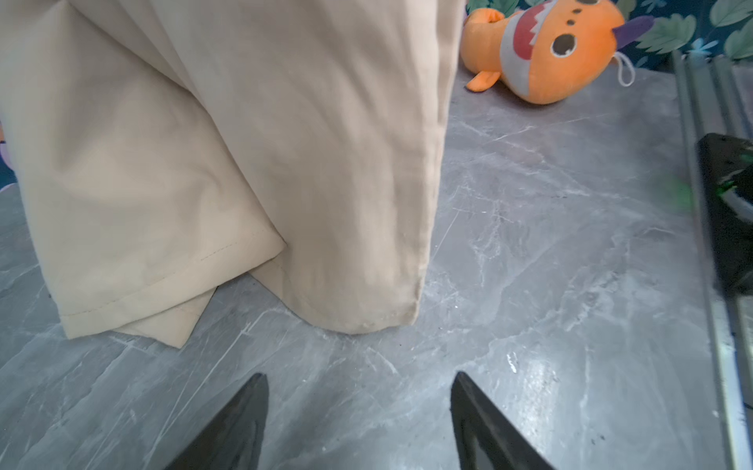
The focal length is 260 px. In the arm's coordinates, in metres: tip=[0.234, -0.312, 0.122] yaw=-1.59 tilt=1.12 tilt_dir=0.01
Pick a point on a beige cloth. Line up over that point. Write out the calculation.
Beige cloth: at (126, 193)
Going straight down, the gripper lands at: (370, 420)
Gap right in the image ~ -0.152 m
Gap up in the image ~ 0.111 m
Image right, in the arm's axes = (cos(yaw), sin(yaw)) = (cos(-1.59), sin(-1.59)) = (-0.019, -1.000)
Image up, in the arm's axes = (-sin(yaw), cos(yaw)) = (1.000, -0.019)
Move = gap right * image right + gap up * image up = -0.152 * (-0.019, -1.000) + 0.111 * (1.000, -0.019) = (0.114, 0.150) m
New position = tip + move = (0.234, -0.312) + (0.114, 0.150) = (0.348, -0.162) m
Distance to move = sqrt(0.114**2 + 0.150**2) = 0.188 m
Lined up to begin with (within 0.02 m)? 0.188 >= 0.02, so no
